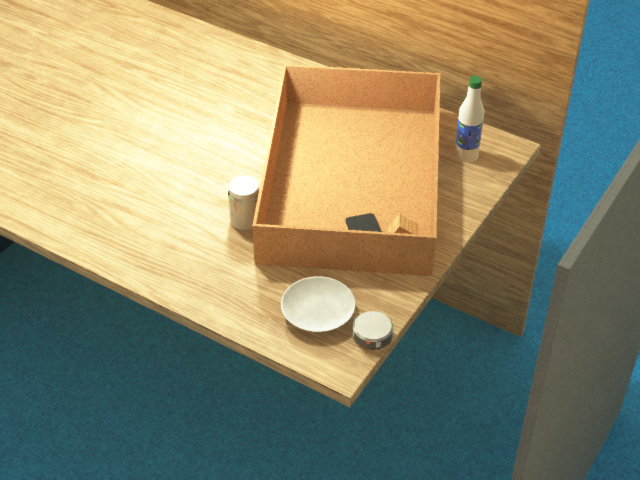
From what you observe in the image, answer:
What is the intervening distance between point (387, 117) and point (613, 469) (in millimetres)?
1190

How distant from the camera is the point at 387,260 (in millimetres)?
2490

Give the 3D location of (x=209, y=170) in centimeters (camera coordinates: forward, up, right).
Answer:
(276.7, 17.1, -27.2)

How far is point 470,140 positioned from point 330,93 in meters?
0.408

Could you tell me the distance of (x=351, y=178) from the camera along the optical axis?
2743 millimetres

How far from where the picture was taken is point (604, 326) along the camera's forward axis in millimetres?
2296

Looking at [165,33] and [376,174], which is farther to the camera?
[165,33]

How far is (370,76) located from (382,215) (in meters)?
0.424

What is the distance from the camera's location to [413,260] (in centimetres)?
248.3

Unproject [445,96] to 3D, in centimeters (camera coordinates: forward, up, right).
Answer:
(308.1, 39.3, 34.3)

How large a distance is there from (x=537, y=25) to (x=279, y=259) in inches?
35.00

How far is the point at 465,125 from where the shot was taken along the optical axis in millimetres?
2715

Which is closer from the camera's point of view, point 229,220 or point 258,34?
point 229,220

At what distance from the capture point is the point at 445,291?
3576mm

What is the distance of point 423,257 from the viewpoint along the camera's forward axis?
8.116 feet

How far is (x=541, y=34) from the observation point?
2.789 metres

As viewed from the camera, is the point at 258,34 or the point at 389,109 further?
the point at 258,34
